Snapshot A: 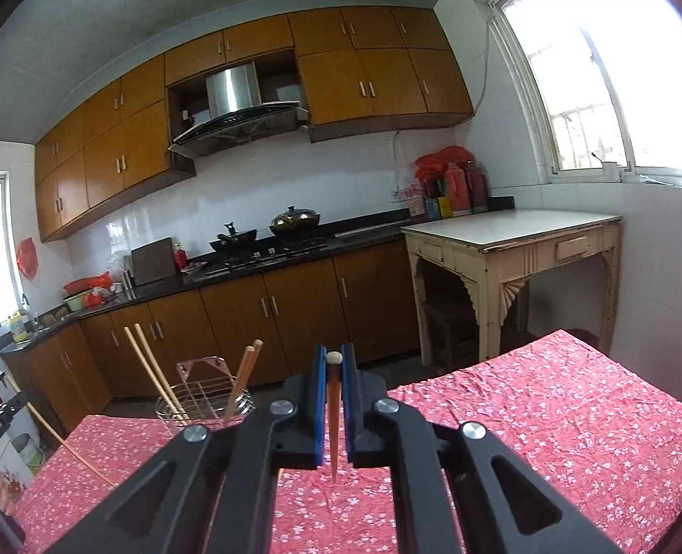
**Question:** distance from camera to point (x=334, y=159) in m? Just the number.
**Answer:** 1.8

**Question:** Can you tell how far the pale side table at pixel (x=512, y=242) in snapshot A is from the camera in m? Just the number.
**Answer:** 0.6

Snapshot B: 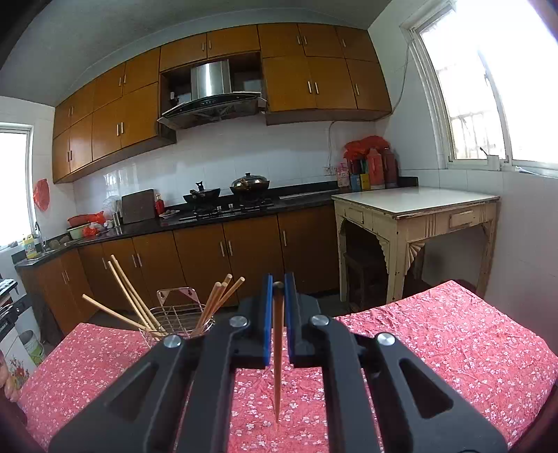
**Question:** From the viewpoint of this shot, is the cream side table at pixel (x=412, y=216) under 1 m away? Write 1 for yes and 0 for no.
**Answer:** 1

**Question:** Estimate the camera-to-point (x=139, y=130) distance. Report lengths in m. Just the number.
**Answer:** 1.3

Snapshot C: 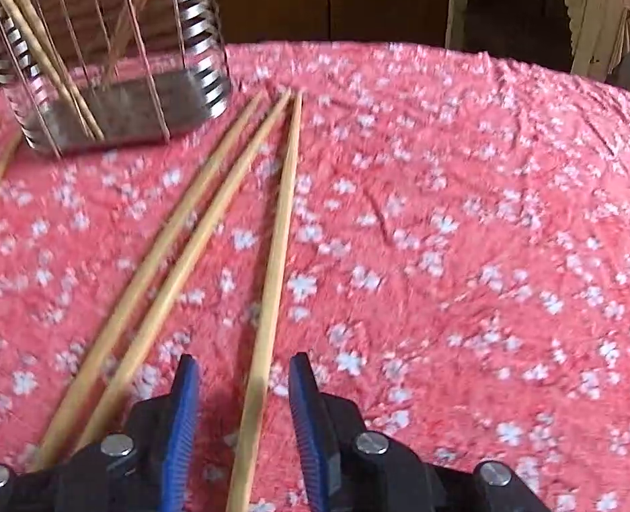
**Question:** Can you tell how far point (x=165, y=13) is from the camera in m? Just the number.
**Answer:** 0.2

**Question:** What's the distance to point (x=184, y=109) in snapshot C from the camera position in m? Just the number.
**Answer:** 0.2

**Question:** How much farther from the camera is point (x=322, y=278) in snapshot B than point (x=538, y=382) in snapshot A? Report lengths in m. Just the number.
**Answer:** 1.2

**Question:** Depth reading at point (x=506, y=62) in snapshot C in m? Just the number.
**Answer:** 0.3

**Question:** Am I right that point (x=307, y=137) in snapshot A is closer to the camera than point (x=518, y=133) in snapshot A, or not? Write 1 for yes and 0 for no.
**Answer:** 0

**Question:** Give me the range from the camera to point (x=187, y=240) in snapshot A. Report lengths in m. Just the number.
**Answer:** 1.8

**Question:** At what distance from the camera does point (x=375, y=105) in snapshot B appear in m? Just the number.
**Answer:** 1.5

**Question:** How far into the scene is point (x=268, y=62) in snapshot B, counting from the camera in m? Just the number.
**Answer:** 1.3

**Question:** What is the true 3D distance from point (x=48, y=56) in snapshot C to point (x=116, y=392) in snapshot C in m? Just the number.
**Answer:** 0.2

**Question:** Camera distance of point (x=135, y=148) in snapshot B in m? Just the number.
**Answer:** 1.5

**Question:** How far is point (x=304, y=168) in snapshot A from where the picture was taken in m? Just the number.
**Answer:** 1.8

